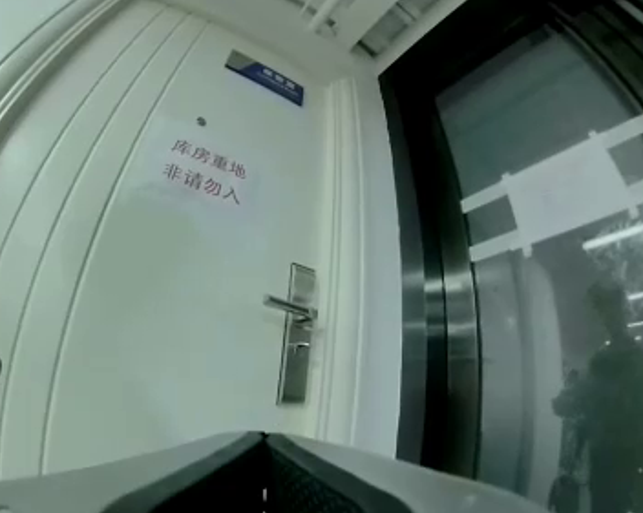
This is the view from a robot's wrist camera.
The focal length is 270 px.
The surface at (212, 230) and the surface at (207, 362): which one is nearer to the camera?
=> surface at (207, 362)
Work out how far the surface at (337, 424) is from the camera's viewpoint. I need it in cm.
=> 55.6
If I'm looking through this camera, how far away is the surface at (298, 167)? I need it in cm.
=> 78.1
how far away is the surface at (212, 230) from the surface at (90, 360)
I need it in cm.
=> 35.1
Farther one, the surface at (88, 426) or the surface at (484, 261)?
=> surface at (484, 261)
